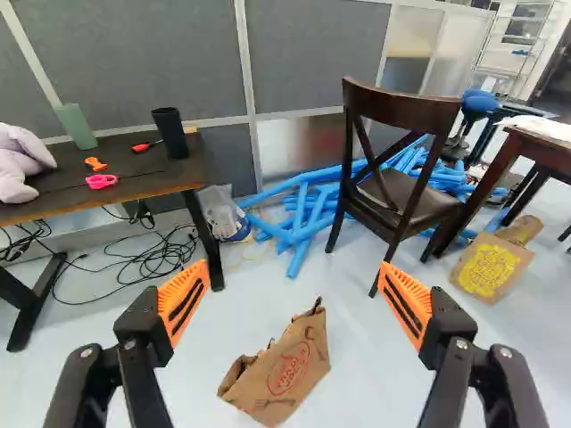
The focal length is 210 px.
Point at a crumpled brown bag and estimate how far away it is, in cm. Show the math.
Position in the image: (285, 367)
Edges: (236, 408), (327, 339)
Span in pixels = sqrt((327 - 236)**2 + (408 - 339)**2) = 114 px
Actual span ~ 35.0 cm
Distance = focal length * actual span / span in pixels = 210 * 35.0 / 114 = 64.5 cm
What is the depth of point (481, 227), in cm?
152.2
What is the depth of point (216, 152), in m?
1.296
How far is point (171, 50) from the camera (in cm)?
97.0
